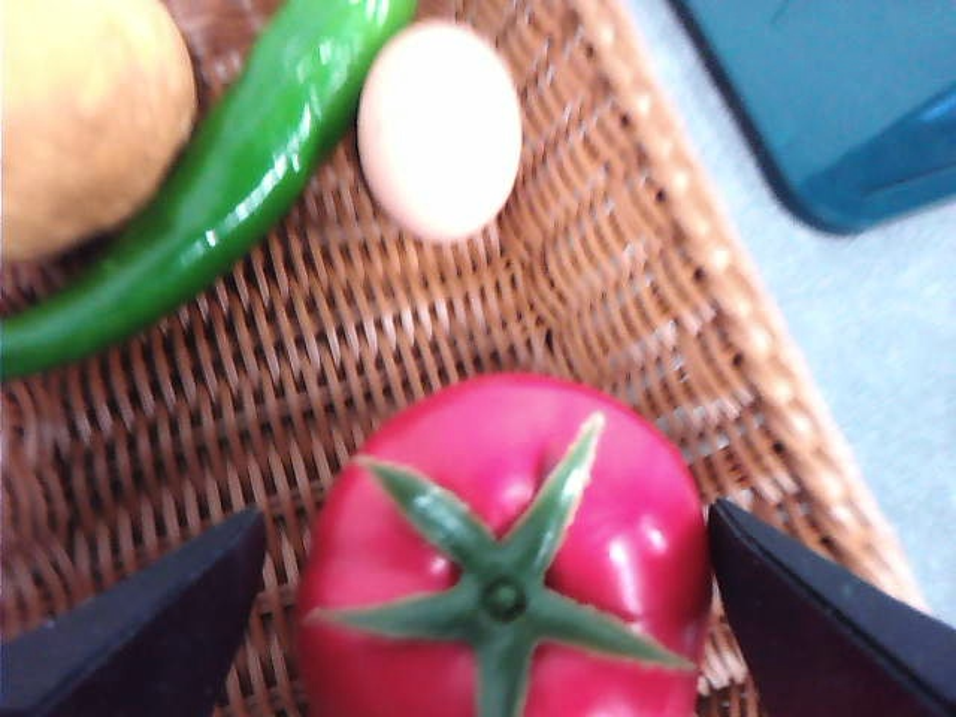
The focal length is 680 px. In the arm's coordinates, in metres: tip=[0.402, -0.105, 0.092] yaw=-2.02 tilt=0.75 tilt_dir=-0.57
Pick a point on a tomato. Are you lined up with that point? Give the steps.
Tomato: pixel (508, 551)
Spot straight below the gripper: (494, 522)
Gap right in the image ≈ 0.001 m
Gap up in the image ≈ -0.006 m
Image right, in the arm's axes = (cos(yaw), sin(yaw)) = (cos(-2.02), sin(-2.02)) = (-0.434, -0.901)
Image up, in the arm's axes = (-sin(yaw), cos(yaw)) = (0.901, -0.434)
Move = gap right × image right + gap up × image up = 0.001 × (-0.434, -0.901) + (-0.006) × (0.901, -0.434) = (-0.006, 0.002) m
Goal = tip + move = (0.402, -0.105) + (-0.006, 0.002) = (0.396, -0.103) m
Length of the move = √((-0.006)² + 0.002²) = 0.006 m
Lined up (within 0.02 m)? 0.006 < 0.02, so yes
